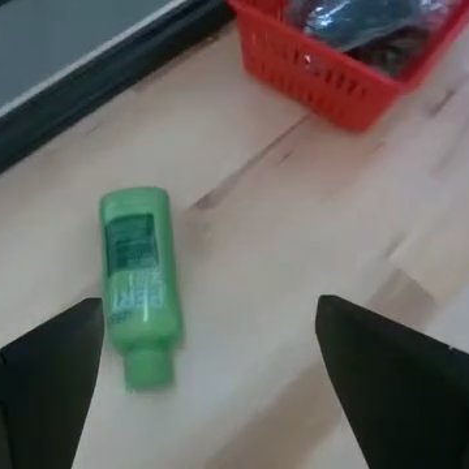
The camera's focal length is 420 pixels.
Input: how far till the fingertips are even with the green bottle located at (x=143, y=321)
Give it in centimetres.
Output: 7.2 centimetres
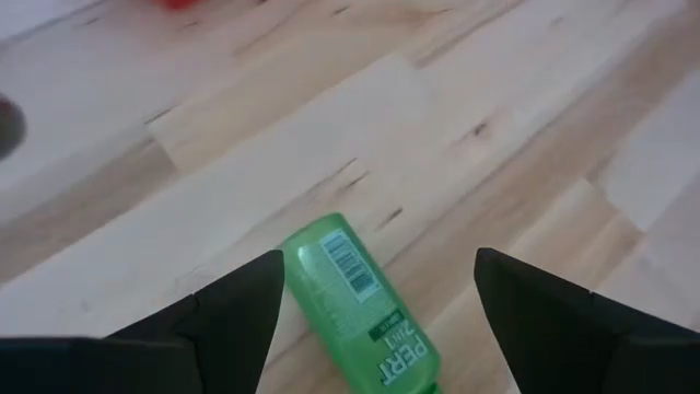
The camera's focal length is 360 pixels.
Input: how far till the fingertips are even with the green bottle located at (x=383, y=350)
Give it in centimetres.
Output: 1.4 centimetres
